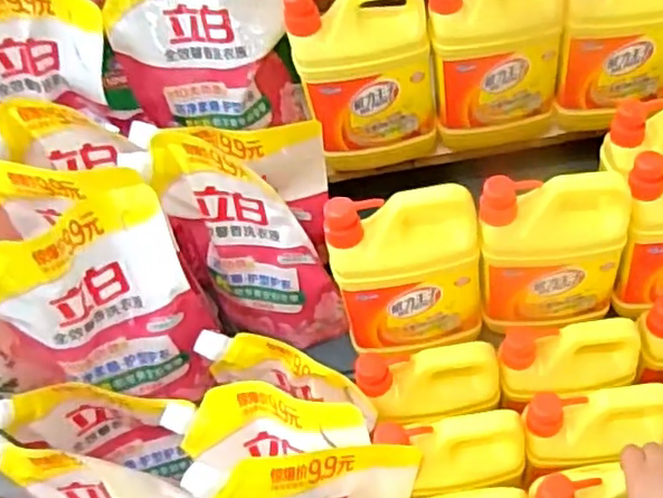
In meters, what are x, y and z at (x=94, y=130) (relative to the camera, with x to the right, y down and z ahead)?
(-0.232, -0.116, 0.762)

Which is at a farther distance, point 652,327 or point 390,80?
point 390,80

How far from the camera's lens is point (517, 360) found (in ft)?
2.10

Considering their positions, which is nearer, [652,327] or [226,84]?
[652,327]

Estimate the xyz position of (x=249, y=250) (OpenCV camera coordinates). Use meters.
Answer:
(-0.079, 0.004, 0.727)

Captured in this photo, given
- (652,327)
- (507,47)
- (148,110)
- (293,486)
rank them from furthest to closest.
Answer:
(148,110) → (507,47) → (652,327) → (293,486)

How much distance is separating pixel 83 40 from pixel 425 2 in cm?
34.8

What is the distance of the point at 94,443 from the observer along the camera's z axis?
0.73m

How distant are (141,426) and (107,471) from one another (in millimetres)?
159

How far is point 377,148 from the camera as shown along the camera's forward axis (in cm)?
82.1

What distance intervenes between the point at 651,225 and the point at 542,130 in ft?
0.84

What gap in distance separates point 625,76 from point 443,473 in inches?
19.98

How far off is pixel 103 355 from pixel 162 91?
304mm

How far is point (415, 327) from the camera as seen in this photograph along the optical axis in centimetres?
69.9

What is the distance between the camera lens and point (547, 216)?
2.017ft

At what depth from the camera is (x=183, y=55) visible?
798mm

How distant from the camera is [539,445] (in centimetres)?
60.5

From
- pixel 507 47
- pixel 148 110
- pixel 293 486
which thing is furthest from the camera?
pixel 148 110

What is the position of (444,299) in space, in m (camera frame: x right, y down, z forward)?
(0.116, 0.052, 0.673)

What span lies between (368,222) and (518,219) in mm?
141

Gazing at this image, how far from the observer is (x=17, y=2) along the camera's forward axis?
0.76 metres

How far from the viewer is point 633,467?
0.50 m

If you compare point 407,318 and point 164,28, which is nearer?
point 407,318
